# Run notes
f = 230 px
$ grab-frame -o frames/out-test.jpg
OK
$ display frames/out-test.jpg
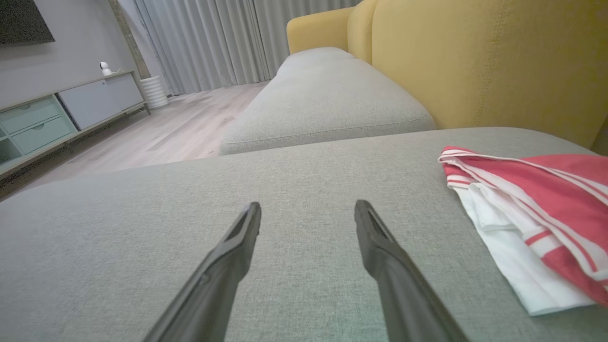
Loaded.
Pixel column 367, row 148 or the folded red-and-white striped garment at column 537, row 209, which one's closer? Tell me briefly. The folded red-and-white striped garment at column 537, row 209, it seems.
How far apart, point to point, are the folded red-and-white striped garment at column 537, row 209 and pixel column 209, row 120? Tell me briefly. 89.2 inches or so.
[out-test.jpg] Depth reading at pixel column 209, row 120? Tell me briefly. Around 82.2 inches.
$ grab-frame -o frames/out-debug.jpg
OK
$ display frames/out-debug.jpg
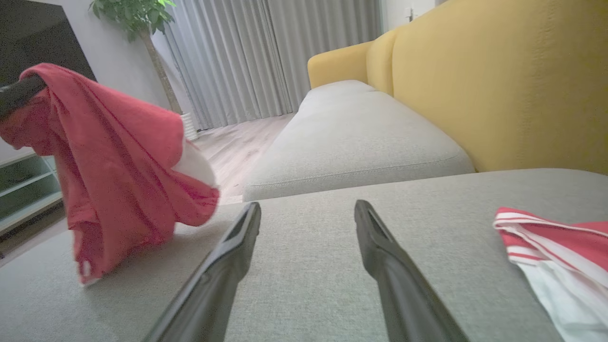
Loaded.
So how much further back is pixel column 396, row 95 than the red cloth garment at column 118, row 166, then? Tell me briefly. Looks like 42.2 inches.
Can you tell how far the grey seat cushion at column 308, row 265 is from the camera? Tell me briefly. Estimated at 9.3 inches.
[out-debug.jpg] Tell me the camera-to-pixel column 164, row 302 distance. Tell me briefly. Its depth is about 9.2 inches.
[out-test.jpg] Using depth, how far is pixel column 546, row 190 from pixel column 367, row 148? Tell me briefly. Around 8.0 inches.
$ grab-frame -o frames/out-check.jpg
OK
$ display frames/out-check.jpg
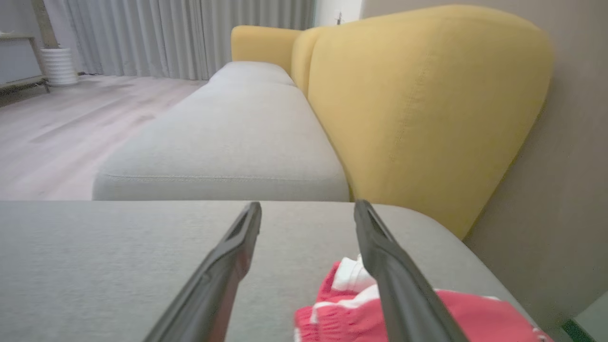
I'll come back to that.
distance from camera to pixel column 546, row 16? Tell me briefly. The camera is 14.8 inches from pixel column 546, row 16.
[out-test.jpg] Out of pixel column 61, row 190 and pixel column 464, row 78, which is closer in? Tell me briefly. Closer: pixel column 61, row 190
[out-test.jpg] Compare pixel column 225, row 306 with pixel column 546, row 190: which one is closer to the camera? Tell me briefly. Pixel column 225, row 306, I think.
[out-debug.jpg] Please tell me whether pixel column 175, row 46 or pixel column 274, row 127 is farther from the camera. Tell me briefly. Pixel column 175, row 46 is deeper.
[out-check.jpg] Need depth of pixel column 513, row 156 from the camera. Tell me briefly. Roughly 18.3 inches.
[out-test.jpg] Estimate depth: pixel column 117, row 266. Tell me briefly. 8.5 inches.
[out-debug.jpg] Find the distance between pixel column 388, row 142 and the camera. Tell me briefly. Close to 22.7 inches.
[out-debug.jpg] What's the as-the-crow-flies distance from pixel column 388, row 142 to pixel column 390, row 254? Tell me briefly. Somewhere around 21.5 inches.
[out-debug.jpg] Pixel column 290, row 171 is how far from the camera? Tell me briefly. Approximately 22.8 inches.
